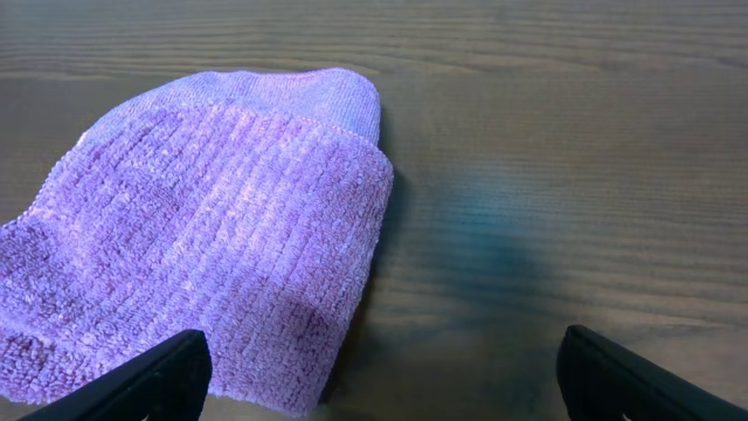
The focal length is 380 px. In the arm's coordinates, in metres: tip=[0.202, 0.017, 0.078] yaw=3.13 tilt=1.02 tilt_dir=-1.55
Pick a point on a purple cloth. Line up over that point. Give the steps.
Purple cloth: at (199, 223)
Spot straight below the gripper: (386, 391)
Offset right in the picture ≈ -0.076 m
Offset up in the picture ≈ 0.057 m
Picture right, in the arm's axes = (cos(yaw), sin(yaw)) = (cos(3.13), sin(3.13)) = (-1.000, 0.012)
Picture up, in the arm's axes = (-sin(yaw), cos(yaw)) = (-0.012, -1.000)
Move = offset right × picture right + offset up × picture up = -0.076 × (-1.000, 0.012) + 0.057 × (-0.012, -1.000) = (0.075, -0.058) m
Goal = tip + move = (0.202, 0.017) + (0.075, -0.058) = (0.277, -0.041) m
Distance to move = √(0.075² + (-0.058)²) = 0.095 m
Already lined up (within 0.02 m)? 0.095 ≥ 0.02, so no
